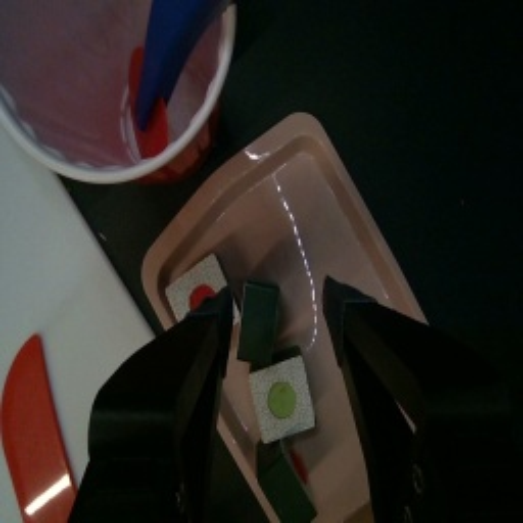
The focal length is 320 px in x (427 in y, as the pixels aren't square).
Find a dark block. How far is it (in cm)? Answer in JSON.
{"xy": [262, 319], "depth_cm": 19.4}
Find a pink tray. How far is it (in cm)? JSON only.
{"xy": [309, 184], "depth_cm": 22.0}
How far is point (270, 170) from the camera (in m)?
0.218
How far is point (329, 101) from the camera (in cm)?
22.3
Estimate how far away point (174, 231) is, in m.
0.209
